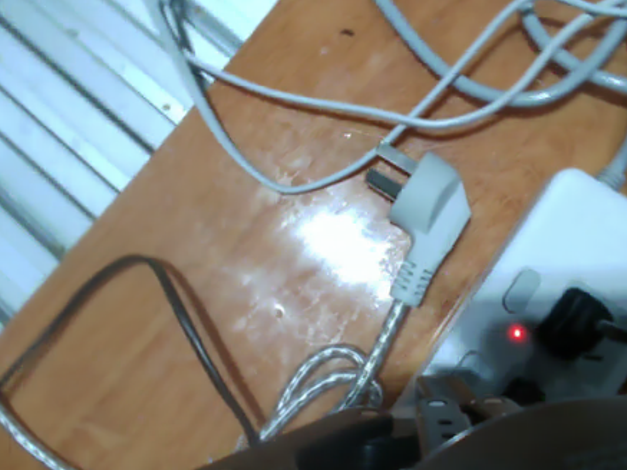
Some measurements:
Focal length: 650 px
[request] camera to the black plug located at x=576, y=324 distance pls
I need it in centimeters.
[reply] 25.7 centimeters.
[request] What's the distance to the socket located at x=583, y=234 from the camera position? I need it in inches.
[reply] 10.7 inches.
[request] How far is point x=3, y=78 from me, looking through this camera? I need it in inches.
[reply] 13.9 inches.
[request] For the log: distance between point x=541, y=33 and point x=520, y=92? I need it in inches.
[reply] 1.3 inches.
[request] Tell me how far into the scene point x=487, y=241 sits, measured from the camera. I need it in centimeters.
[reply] 30.8 centimeters.
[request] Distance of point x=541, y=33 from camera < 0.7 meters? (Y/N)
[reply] Y.
